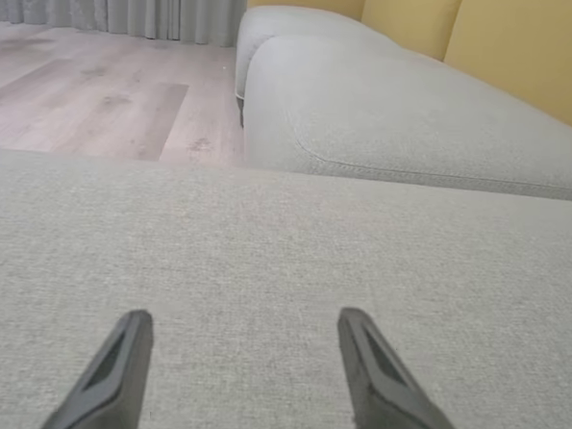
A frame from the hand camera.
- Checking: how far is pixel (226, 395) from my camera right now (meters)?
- 0.176 meters
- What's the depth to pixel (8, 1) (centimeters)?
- 326.1 centimeters
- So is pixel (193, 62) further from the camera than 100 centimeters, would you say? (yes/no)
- Yes
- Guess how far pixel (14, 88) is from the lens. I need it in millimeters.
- 1860 millimeters
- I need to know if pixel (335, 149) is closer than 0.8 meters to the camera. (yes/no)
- Yes
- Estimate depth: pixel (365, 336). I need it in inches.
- 3.8 inches
